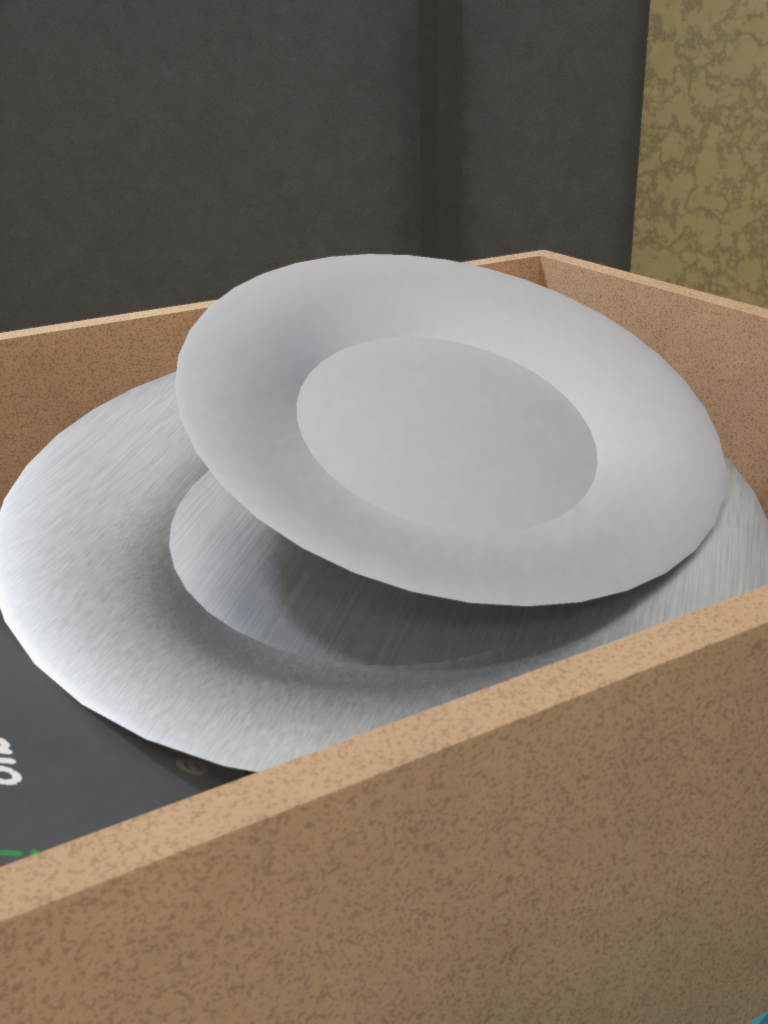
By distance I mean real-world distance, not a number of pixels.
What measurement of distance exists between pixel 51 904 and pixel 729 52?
2.681 metres

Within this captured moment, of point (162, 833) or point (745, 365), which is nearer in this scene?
point (162, 833)

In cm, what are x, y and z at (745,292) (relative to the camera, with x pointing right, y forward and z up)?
(90.3, 257.1, 54.9)

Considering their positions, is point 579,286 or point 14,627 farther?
point 579,286

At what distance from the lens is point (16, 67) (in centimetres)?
268.7

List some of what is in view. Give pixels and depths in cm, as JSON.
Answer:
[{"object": "plate", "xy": [450, 429], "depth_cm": 34.3}]

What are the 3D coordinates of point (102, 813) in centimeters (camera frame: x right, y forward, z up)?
(-5.6, 20.5, -6.0)

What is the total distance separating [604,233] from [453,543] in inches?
105.93

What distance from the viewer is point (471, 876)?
178 millimetres

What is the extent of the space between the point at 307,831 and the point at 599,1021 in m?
0.103

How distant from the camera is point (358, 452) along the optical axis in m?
0.326

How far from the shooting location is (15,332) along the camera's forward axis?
39.6 cm

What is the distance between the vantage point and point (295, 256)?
9.413 ft

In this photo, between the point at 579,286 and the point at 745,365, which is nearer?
the point at 745,365

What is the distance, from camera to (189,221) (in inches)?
111.79

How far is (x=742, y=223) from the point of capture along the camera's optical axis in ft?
8.270

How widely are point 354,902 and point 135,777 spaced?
0.076 meters

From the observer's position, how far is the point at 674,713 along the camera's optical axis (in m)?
0.190
